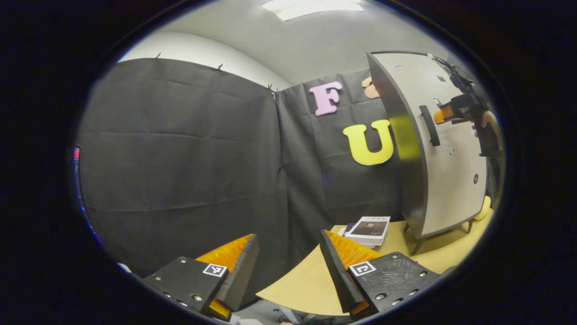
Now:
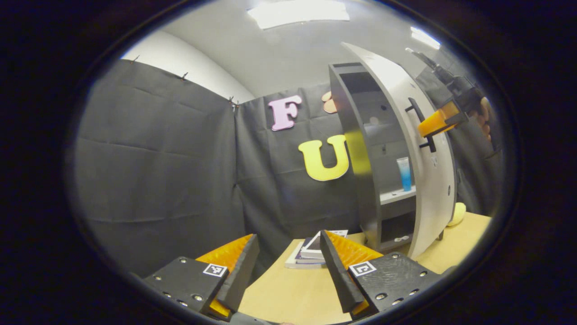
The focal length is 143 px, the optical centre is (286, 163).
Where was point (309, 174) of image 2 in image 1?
[354, 158]
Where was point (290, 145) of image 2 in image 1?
[334, 129]
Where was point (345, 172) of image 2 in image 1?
[390, 156]
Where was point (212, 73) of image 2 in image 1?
[244, 63]
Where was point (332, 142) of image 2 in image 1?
[377, 126]
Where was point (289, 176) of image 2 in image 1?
[334, 160]
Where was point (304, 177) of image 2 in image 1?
[349, 161]
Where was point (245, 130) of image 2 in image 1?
[288, 116]
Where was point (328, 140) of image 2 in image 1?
[372, 124]
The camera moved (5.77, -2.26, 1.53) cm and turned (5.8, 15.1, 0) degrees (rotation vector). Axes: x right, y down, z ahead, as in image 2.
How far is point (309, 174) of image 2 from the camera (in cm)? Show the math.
Match in image 1: (354, 158)
Lens distortion: small
Corrected for the turn = (354, 158) rotated by (-5.8, -15.1, 0) degrees = (312, 172)
Disparity in x = 312 - 309 = 3 px, too small to triangulate
Depth ≈ 100.8 cm
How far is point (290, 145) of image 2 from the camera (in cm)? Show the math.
Match in image 1: (334, 129)
Lens distortion: too large to triangulate
Depth ≈ 111.7 cm
